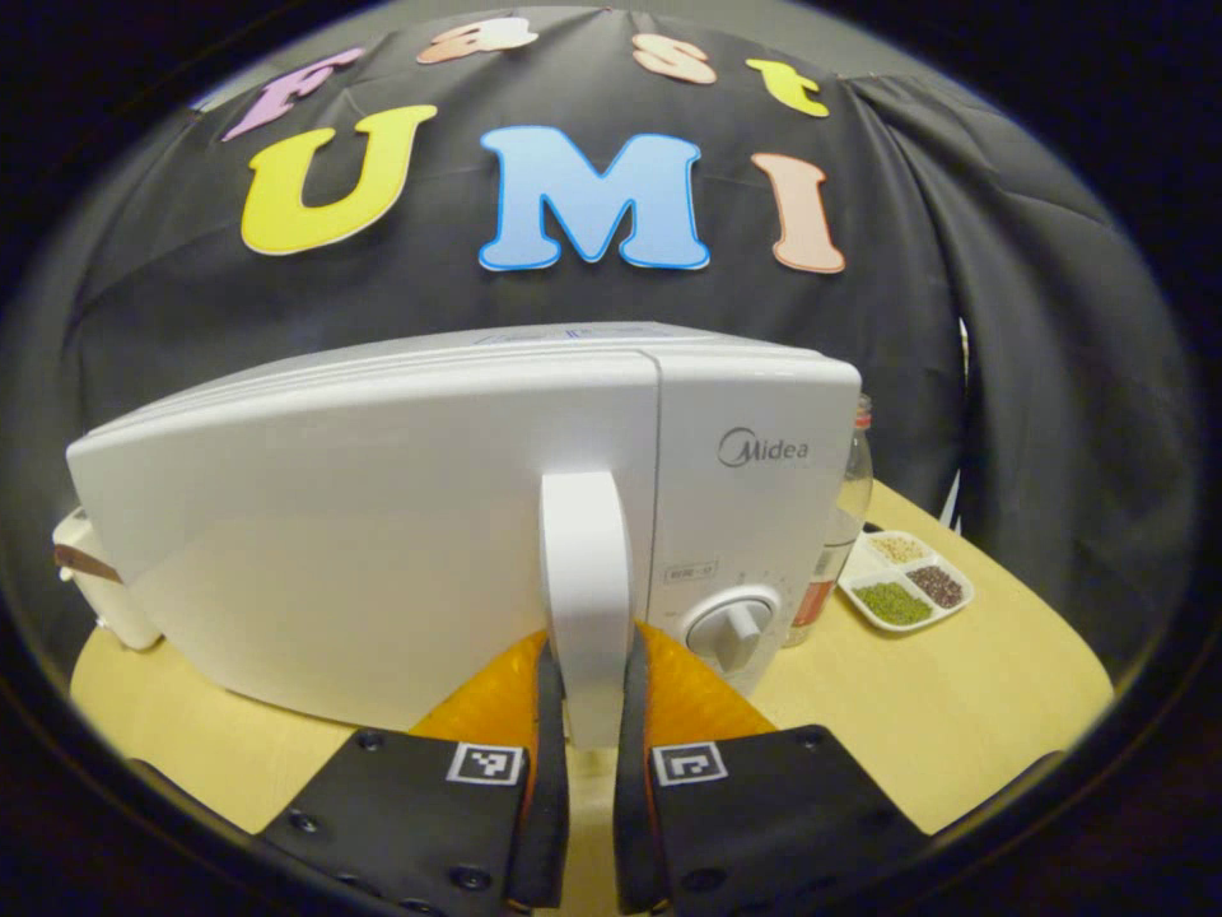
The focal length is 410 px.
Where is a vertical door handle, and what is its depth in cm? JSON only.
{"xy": [584, 586], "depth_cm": 9.5}
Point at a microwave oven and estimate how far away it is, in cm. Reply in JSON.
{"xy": [439, 510], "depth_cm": 11.4}
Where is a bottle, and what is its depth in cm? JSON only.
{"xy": [840, 522], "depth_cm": 21.7}
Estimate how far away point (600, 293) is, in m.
0.60
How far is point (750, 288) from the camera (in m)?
0.64
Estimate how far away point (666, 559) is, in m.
0.13
